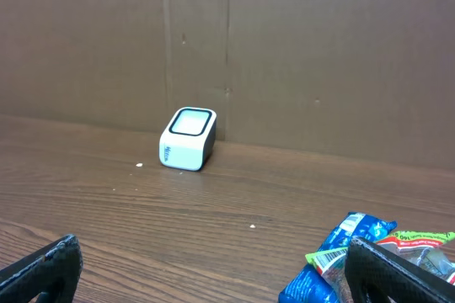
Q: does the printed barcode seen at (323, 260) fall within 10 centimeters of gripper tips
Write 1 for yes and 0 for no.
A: 0
